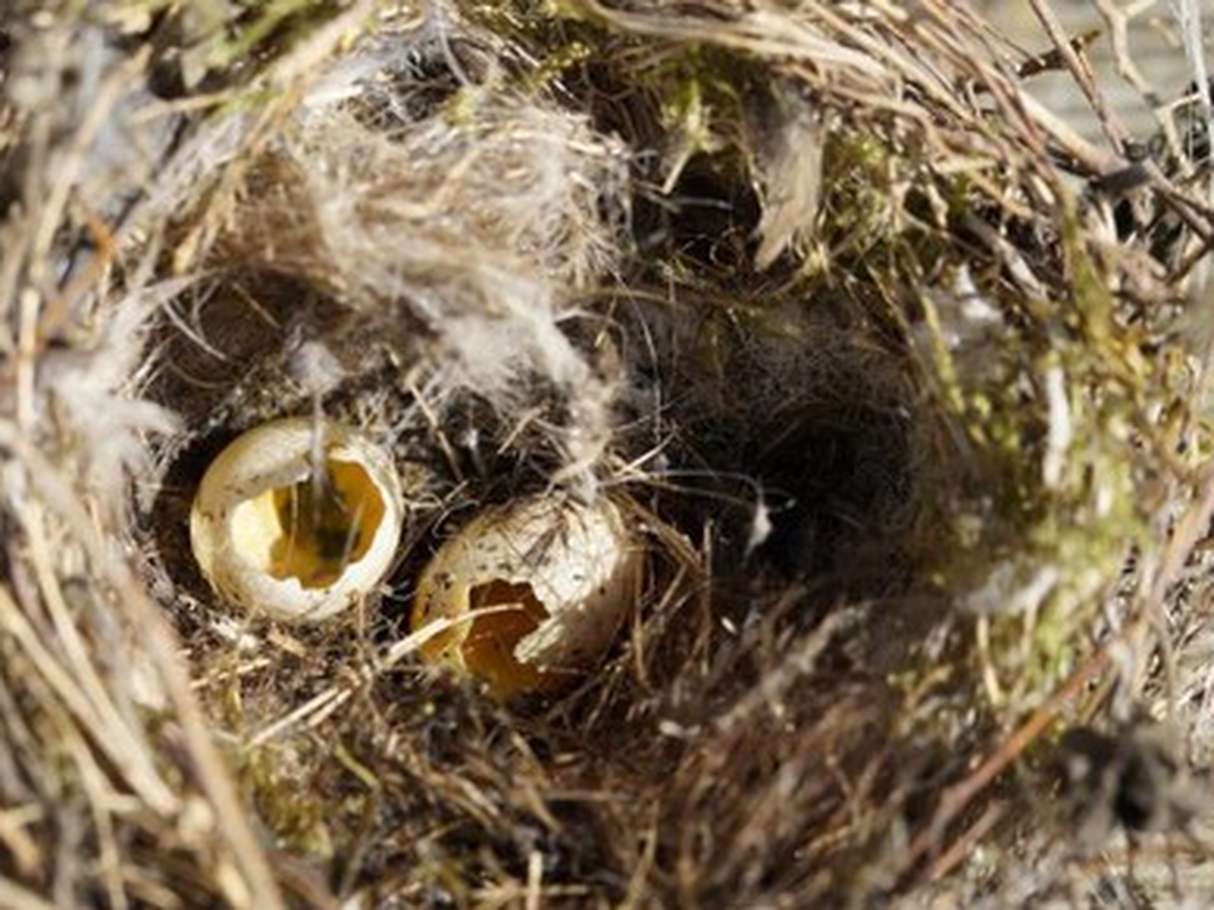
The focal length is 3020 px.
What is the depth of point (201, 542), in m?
0.189
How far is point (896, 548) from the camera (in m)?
0.179
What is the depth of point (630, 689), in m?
0.187
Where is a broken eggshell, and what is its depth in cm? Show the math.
Pixel: (530, 595)
Endpoints: (423, 652), (633, 539)
Span in pixels = sqrt((633 - 423)^2 + (652 - 539)^2) = 238 px
Physical span: about 1.5 cm
Depth = focal length * physical span / span in pixels = 3020 * 1.5 / 238 = 19.0 cm
